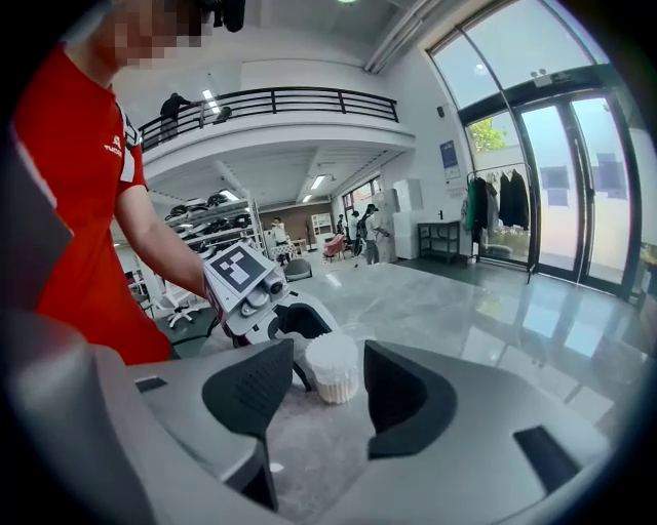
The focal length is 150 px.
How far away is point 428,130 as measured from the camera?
1872 mm

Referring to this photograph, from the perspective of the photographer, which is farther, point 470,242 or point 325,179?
point 325,179

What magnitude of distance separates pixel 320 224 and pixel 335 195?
3.472 feet

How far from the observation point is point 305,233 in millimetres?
5049

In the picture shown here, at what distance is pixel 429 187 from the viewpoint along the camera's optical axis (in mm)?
2294

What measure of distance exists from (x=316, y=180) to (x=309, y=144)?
1693mm

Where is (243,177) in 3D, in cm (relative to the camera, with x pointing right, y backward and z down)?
(-188.0, -297.3, -186.2)

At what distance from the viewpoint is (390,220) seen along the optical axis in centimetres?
311.0

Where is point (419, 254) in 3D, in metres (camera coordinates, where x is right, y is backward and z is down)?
(1.717, -2.662, -0.116)

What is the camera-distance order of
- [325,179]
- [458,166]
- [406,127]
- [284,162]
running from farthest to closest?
[325,179]
[284,162]
[406,127]
[458,166]

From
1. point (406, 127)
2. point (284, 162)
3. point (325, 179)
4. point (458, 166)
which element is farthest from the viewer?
point (325, 179)

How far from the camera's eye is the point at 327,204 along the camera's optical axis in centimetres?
504.5

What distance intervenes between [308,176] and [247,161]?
158.5cm

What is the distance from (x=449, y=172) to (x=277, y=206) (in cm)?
453.6

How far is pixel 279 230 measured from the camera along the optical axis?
169.27 inches

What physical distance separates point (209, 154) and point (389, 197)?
10.462 feet

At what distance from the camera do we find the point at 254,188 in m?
3.731

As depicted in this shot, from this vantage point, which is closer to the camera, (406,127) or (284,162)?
(406,127)

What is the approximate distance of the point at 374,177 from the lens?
12.895ft

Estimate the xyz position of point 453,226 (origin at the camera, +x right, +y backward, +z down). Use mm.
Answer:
(1941, -1987, -541)

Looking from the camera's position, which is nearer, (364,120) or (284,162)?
(364,120)

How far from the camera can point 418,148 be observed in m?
2.211

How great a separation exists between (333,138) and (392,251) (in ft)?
8.138
